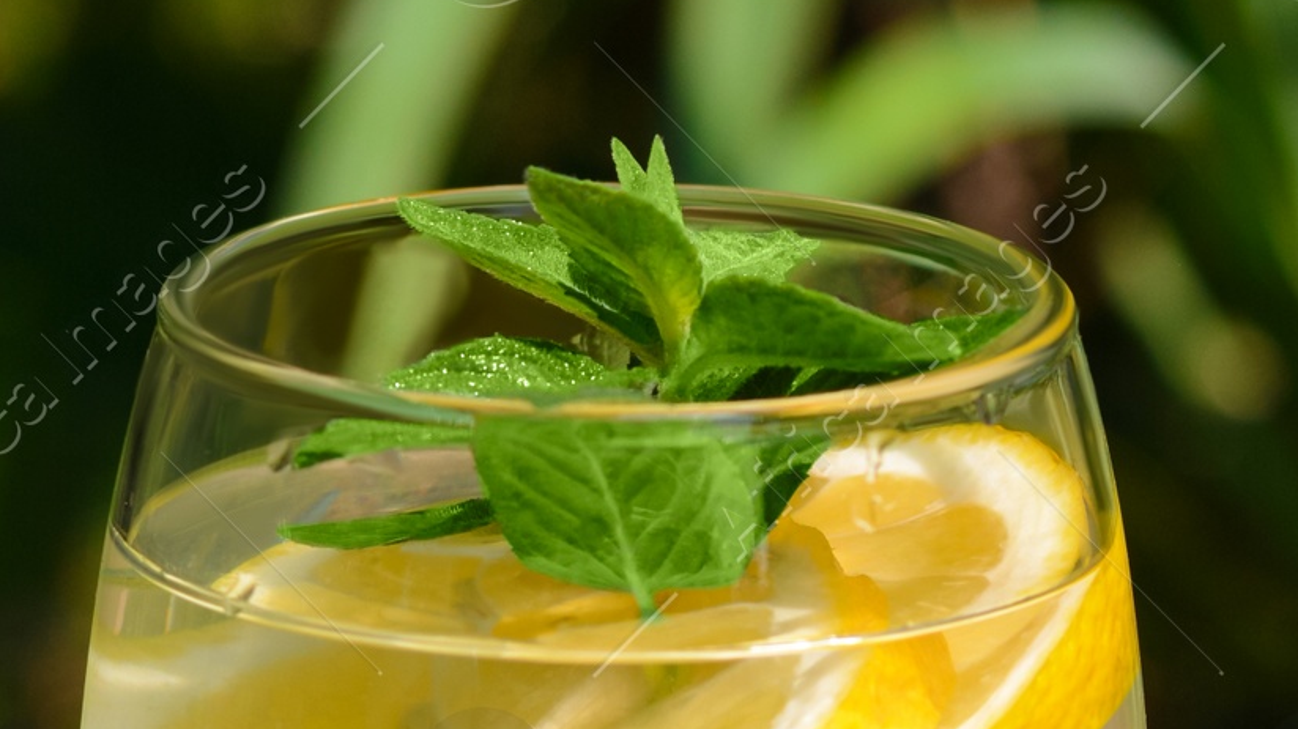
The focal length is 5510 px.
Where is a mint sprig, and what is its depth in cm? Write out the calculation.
Pixel: (634, 351)
Endpoints: (285, 532), (1012, 306)
Size in pixels = √((1012 - 285)² + (532 - 306)²) = 761 px
Physical size ≈ 4.9 cm
Distance from the camera = focal length · physical size / size in pixels = 5510 · 4.9 / 761 = 35.5 cm
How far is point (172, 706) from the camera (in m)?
0.362
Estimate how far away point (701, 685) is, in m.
0.350
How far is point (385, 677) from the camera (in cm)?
35.1
